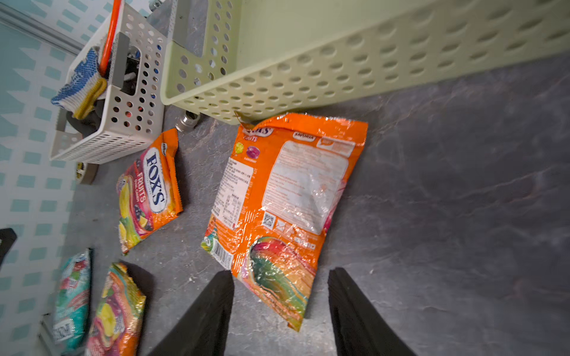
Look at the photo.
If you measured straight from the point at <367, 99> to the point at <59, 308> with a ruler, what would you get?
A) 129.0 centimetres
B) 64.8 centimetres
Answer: B
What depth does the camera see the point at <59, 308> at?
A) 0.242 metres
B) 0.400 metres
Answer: B
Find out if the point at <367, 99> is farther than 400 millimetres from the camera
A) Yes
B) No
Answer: B
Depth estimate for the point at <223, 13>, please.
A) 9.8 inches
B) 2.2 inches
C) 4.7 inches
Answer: A
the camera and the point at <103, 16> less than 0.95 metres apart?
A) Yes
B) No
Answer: A
